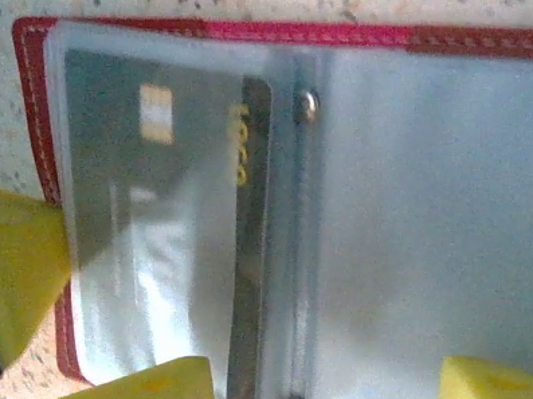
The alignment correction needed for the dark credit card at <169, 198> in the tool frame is 3.3 cm to the left and 2.0 cm up.
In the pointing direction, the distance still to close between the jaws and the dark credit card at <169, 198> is 3.2 cm.
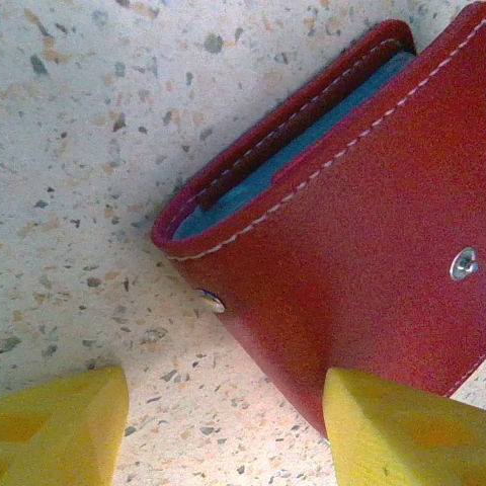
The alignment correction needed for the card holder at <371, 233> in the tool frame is 2.9 cm to the right and 3.9 cm up.
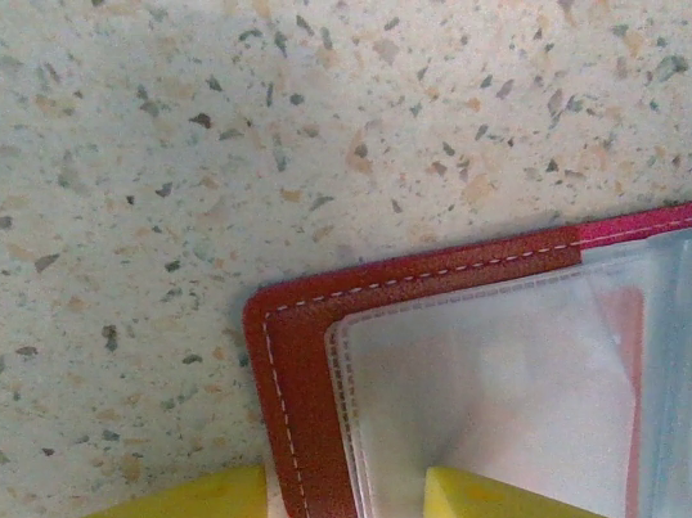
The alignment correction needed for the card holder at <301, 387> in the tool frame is 0.8 cm to the left and 2.2 cm up.
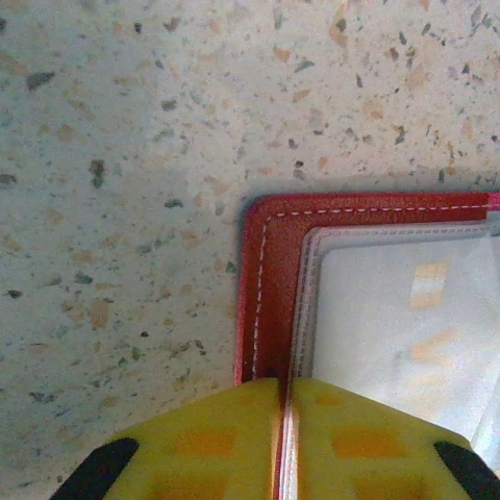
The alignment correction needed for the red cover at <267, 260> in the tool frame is 0.4 cm to the left and 3.4 cm up.
